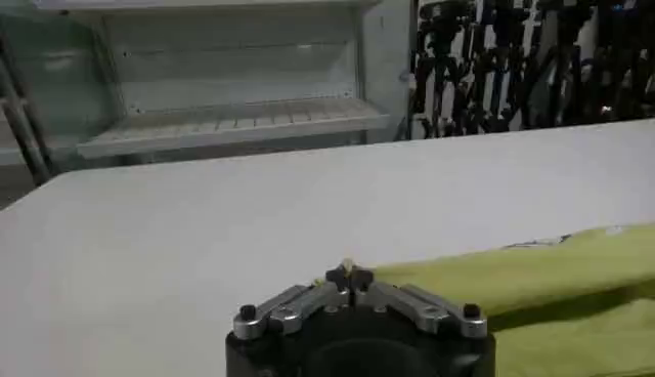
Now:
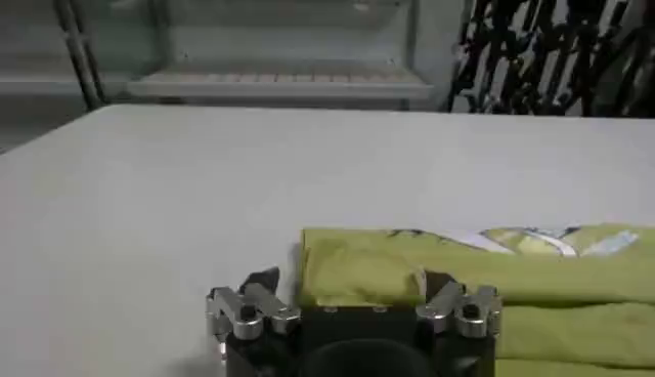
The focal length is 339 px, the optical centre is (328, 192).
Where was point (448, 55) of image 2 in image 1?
[399, 84]
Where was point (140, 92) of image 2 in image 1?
[92, 153]
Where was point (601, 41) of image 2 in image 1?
[527, 60]
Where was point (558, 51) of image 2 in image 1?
[493, 72]
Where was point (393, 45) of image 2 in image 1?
[344, 80]
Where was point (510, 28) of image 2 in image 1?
[449, 55]
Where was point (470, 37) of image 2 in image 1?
[416, 66]
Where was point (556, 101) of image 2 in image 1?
[500, 116]
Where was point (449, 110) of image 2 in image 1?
[408, 136]
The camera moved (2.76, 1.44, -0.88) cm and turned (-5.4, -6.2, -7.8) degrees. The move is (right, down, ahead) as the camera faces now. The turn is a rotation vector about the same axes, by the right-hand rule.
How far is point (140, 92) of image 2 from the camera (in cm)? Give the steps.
Match in image 1: (92, 153)
Lens distortion: small
With the camera's turn undone = (92, 153) rotated by (5.4, 6.2, 7.8) degrees = (148, 96)
Shift in x = 148 - 140 = 8 px, too small to triangulate
Depth: about 98.7 cm
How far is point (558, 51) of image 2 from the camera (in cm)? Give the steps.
Match in image 1: (493, 72)
Lens distortion: small
With the camera's turn undone = (493, 72) rotated by (5.4, 6.2, 7.8) degrees = (568, 54)
Shift in x = 568 - 558 = 10 px
Pixels from centre = 568 - 328 = 240 px
Depth = (focal length * move right - pixels from centre * move ahead) / shift = (339 * 2.76 - 240 * (-0.88)) / 10 = (935.64 - (-211.2)) / 10 = 1146.84 / 10 = 114.7 cm
